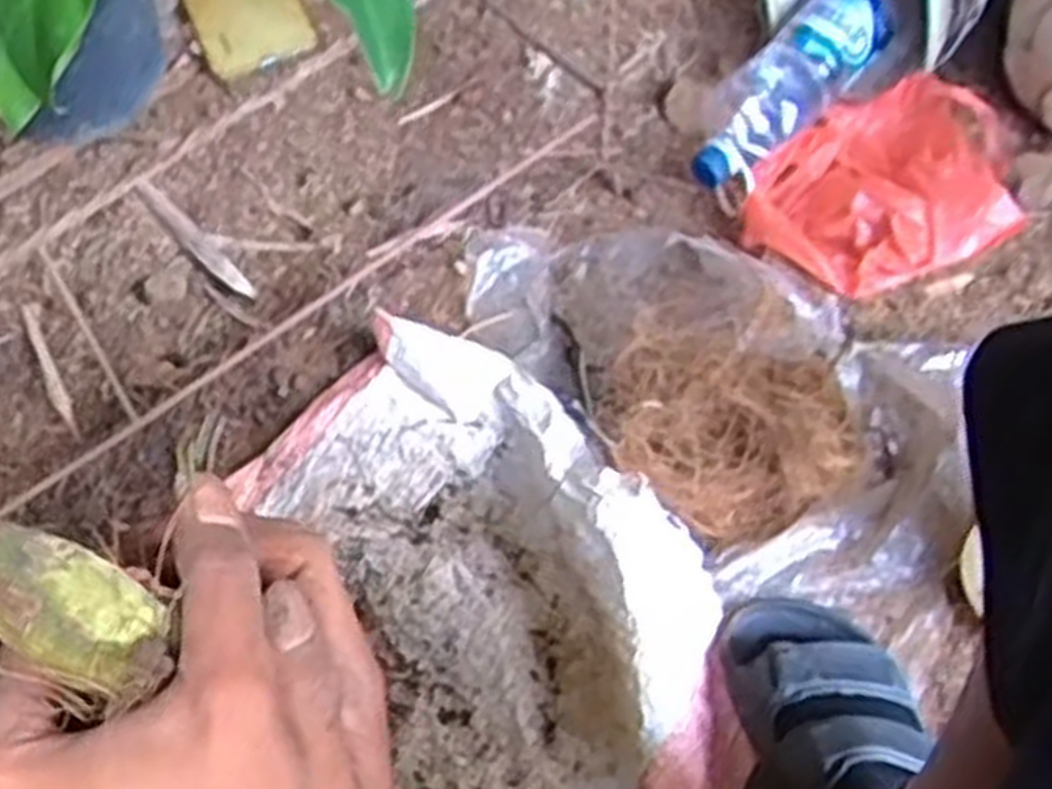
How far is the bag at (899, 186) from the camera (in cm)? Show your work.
Opposite edges: (742, 244), (1013, 134)
Real size ≈ 24.7 cm
Apparent size = √((1013 − 742)² + (244 − 134)²) = 292 px
Focal length ≈ 1170 px
Depth = focal length × real size / apparent size = 1170 × 24.7 / 292 = 99.0 cm
